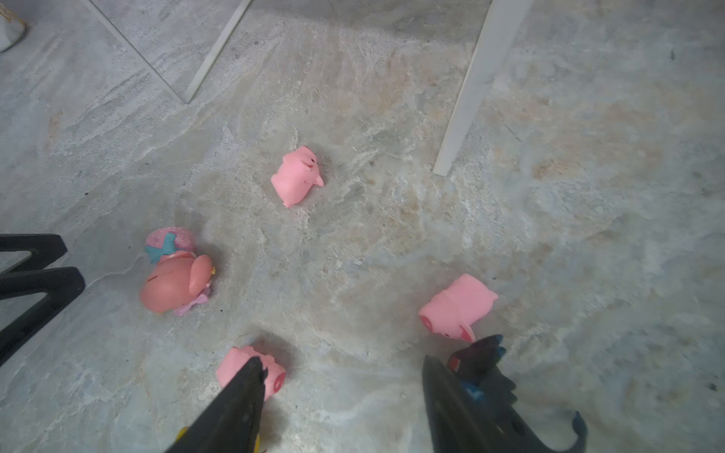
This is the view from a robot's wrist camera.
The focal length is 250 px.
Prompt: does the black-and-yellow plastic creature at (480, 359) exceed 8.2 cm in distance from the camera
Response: Yep

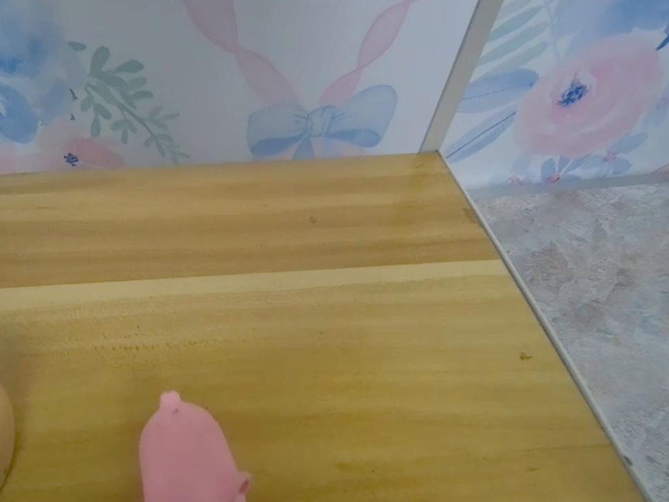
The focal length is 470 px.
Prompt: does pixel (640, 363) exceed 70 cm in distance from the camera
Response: Nope

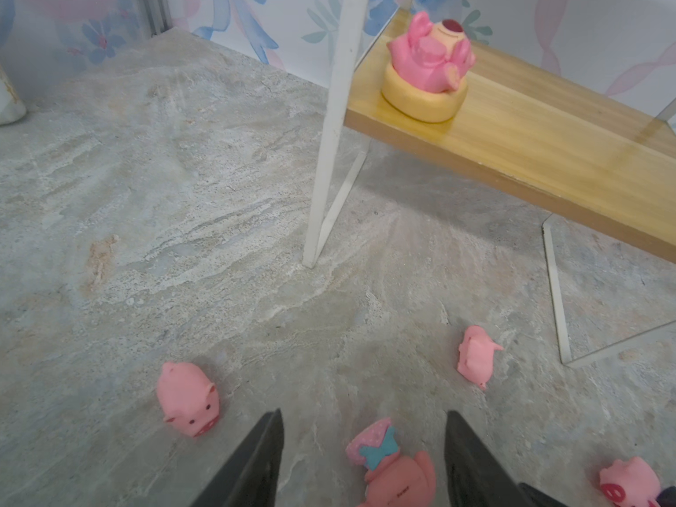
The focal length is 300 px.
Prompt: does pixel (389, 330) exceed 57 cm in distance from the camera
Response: Nope

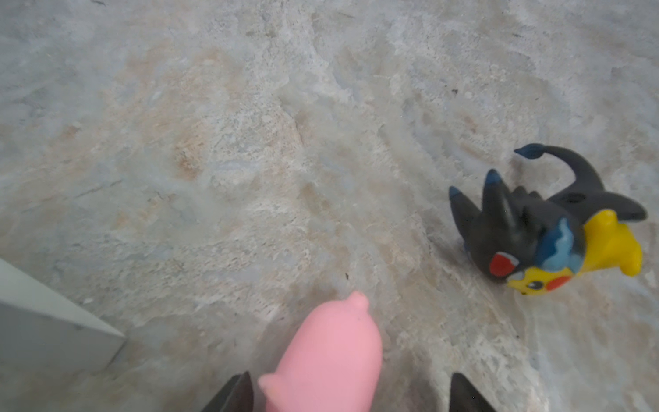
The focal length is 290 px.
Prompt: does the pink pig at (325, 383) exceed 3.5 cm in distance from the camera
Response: Yep

